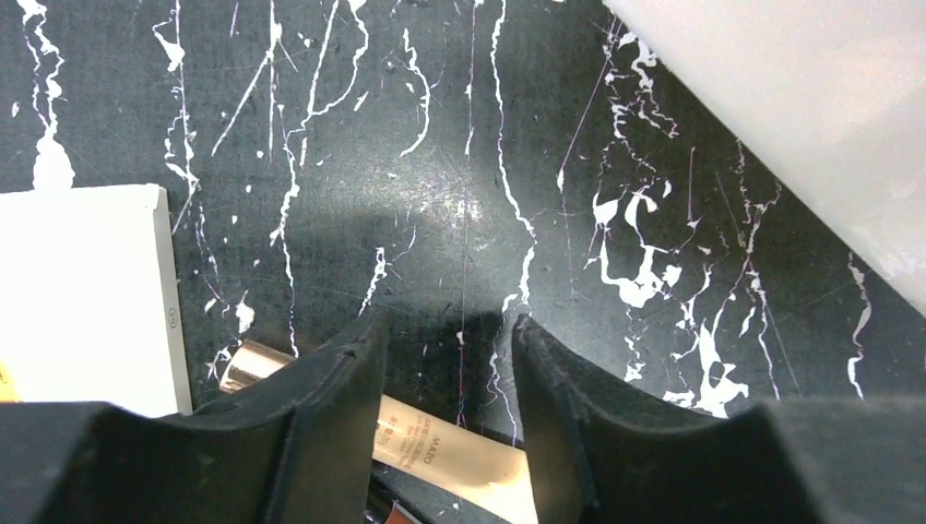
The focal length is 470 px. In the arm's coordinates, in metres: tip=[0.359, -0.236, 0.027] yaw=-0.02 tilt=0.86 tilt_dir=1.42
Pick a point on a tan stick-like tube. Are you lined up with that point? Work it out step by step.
Tan stick-like tube: pixel (474, 466)
Going straight down, the gripper lands at: (443, 318)
Offset right in the picture ≈ 0.009 m
Offset up in the picture ≈ -0.046 m
Picture right, in the arm's axes = (cos(yaw), sin(yaw)) = (cos(-0.02), sin(-0.02)) = (1.000, -0.020)
Picture up, in the arm's axes = (-sin(yaw), cos(yaw)) = (0.020, 1.000)
Move = offset right × picture right + offset up × picture up = 0.009 × (1.000, -0.020) + (-0.046) × (0.020, 1.000) = (0.008, -0.046) m
Target = tip + move = (0.359, -0.236) + (0.008, -0.046) = (0.367, -0.282) m
Distance to move = √(0.008² + (-0.046)²) = 0.047 m
Lined up (within 0.02 m)? 0.047 ≥ 0.02, so no
